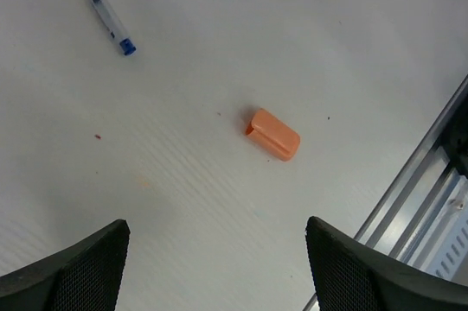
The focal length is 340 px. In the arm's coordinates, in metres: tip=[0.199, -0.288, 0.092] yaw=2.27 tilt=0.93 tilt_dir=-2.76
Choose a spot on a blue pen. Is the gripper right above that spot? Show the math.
Blue pen: at (118, 33)
Going straight down, the gripper lands at: (168, 210)
Offset right in the image ≈ -0.032 m
Offset up in the image ≈ 0.110 m
Image right, in the arm's axes = (cos(yaw), sin(yaw)) = (cos(2.27), sin(2.27)) = (-0.644, 0.765)
Image up, in the arm's axes = (-sin(yaw), cos(yaw)) = (-0.765, -0.644)
Move = offset right · image right + offset up · image up = -0.032 · (-0.644, 0.765) + 0.110 · (-0.765, -0.644) = (-0.064, -0.095) m
Target = tip + move = (0.199, -0.288) + (-0.064, -0.095) = (0.135, -0.383) m
Length of the move = √((-0.064)² + (-0.095)²) = 0.115 m
Lined up (within 0.02 m)? 0.115 ≥ 0.02, so no
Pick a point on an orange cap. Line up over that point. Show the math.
Orange cap: at (266, 130)
Going straight down, the gripper lands at: (168, 210)
Offset right in the image ≈ 0.067 m
Offset up in the image ≈ 0.055 m
Image right, in the arm's axes = (cos(yaw), sin(yaw)) = (cos(2.27), sin(2.27)) = (-0.644, 0.765)
Image up, in the arm's axes = (-sin(yaw), cos(yaw)) = (-0.765, -0.644)
Move = offset right · image right + offset up · image up = 0.067 · (-0.644, 0.765) + 0.055 · (-0.765, -0.644) = (-0.085, 0.016) m
Target = tip + move = (0.199, -0.288) + (-0.085, 0.016) = (0.114, -0.272) m
Length of the move = √((-0.085)² + 0.016²) = 0.086 m
Lined up already (within 0.02 m)? 0.086 ≥ 0.02, so no
